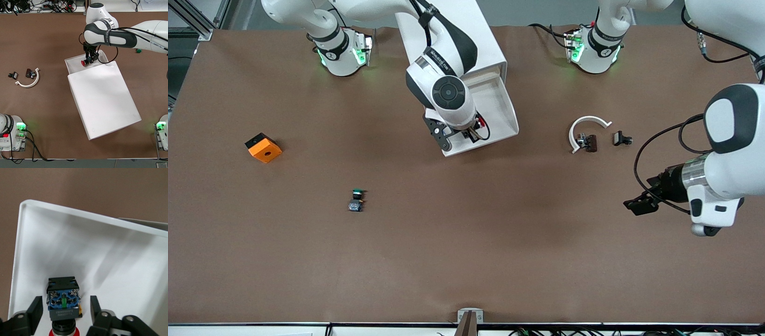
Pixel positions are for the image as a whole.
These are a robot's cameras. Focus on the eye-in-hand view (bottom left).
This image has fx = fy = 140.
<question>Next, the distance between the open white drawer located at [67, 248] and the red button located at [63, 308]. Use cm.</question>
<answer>7 centimeters</answer>
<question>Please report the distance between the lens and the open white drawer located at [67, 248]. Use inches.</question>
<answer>6 inches</answer>
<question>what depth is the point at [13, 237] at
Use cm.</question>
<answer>27 centimeters</answer>
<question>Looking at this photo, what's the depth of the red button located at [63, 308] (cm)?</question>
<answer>15 centimeters</answer>
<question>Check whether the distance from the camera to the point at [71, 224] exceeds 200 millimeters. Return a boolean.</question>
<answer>false</answer>
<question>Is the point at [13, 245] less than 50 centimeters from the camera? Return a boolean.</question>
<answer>true</answer>
